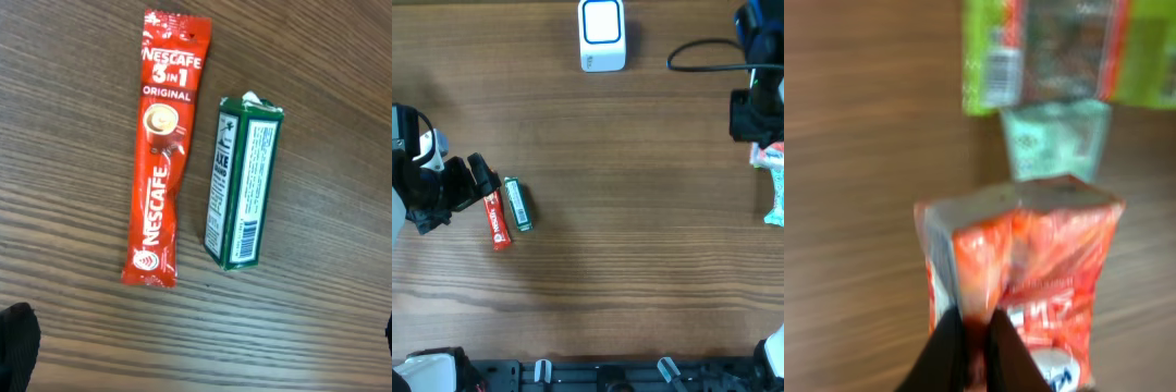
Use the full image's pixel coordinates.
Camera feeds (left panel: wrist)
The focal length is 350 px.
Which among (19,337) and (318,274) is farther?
(318,274)

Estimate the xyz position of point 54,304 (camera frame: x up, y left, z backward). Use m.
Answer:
(-0.066, 0.086, -0.221)

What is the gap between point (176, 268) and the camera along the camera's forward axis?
239mm

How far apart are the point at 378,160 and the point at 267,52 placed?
0.411 feet

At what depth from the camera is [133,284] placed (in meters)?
0.23

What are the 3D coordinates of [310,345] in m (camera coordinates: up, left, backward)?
(-0.134, -0.103, -0.309)

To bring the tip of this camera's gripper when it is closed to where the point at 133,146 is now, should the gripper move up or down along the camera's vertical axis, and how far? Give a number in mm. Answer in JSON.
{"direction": "up", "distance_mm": 62}

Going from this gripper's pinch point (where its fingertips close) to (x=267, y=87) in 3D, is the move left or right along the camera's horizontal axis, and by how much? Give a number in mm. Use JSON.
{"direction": "right", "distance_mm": 39}

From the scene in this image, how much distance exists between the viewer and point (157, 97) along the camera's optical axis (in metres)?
0.19

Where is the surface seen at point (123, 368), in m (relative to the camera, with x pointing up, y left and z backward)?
(-0.123, 0.051, -0.253)

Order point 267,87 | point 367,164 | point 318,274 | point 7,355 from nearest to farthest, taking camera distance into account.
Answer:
point 7,355, point 267,87, point 367,164, point 318,274

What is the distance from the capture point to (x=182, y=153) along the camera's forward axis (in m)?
0.20

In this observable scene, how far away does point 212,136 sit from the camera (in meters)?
0.21

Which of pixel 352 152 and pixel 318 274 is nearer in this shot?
pixel 352 152

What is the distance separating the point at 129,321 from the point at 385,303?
240 mm

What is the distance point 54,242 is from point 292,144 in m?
0.16

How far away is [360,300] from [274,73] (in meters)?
0.22

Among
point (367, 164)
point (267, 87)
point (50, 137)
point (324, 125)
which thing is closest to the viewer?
point (50, 137)

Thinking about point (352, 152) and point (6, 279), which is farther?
point (352, 152)

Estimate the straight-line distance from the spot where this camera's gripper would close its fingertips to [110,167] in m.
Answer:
0.13

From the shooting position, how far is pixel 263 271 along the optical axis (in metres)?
0.26

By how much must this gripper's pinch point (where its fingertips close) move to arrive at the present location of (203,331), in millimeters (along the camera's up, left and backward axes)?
(-68, -2, -170)

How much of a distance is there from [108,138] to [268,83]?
10.1 cm

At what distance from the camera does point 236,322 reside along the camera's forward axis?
0.893ft

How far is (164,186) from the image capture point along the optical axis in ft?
0.66

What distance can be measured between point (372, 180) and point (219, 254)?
5.63 inches

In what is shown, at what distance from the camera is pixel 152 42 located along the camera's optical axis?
183 millimetres
